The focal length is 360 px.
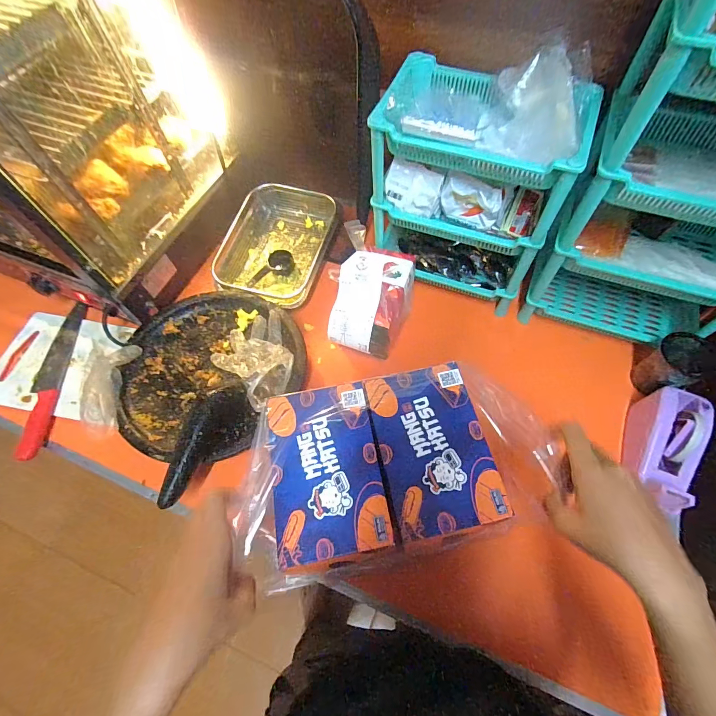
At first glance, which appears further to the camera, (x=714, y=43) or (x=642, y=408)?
(x=642, y=408)

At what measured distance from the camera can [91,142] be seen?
58.0cm

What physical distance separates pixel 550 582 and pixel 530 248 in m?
0.53

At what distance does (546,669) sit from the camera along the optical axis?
1.630 feet

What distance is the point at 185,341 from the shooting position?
28.75 inches

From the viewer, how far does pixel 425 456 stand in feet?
1.21

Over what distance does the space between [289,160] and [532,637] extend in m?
1.04

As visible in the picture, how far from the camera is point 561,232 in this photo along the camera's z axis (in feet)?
1.89

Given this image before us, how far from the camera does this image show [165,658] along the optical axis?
252 mm

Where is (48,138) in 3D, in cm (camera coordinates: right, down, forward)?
(-42.6, -30.0, 53.0)

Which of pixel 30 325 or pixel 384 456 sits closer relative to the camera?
pixel 384 456

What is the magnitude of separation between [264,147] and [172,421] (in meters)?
0.64

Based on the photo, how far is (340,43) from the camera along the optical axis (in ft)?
2.45

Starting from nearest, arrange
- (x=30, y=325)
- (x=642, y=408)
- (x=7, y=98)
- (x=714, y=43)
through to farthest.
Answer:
(x=714, y=43) → (x=7, y=98) → (x=642, y=408) → (x=30, y=325)

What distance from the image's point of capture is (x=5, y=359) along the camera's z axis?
2.522 feet

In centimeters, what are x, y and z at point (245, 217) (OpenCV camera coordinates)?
(-25.6, -31.9, 85.9)

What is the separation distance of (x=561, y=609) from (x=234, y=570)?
1.611ft

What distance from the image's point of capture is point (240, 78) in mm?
788

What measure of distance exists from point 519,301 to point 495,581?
1.724 ft

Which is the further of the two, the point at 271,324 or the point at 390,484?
the point at 271,324

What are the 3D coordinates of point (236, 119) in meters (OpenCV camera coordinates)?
(-0.262, -0.516, 0.824)

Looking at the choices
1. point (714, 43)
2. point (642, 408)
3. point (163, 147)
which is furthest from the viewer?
point (163, 147)

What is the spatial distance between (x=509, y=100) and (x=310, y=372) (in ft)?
1.83
